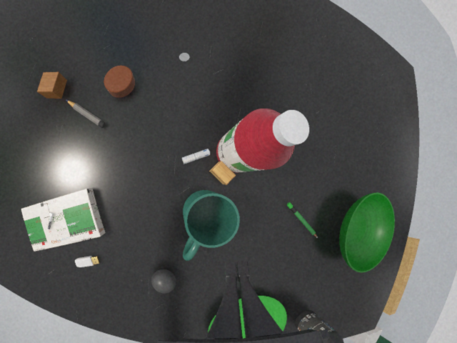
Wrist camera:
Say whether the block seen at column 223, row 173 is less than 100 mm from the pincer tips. No
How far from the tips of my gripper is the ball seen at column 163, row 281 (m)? Around 0.197 m, I'd say.
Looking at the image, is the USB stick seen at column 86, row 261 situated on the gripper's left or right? The answer is left.
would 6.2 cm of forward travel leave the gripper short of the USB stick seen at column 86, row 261 Yes
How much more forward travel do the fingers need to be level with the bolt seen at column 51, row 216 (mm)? Approx. 109 mm.
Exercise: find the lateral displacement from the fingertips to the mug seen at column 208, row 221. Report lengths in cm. About 3.0 cm left, I think.
